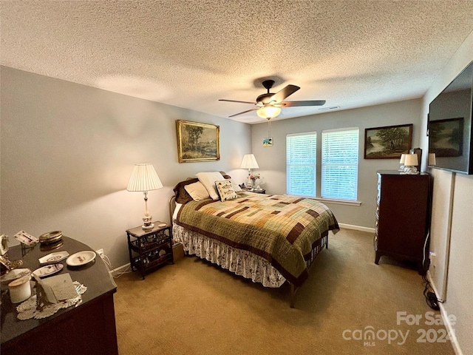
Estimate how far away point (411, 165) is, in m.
2.49
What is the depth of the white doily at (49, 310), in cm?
83.3
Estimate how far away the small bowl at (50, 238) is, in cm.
152.9
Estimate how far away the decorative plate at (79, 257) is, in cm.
125.4
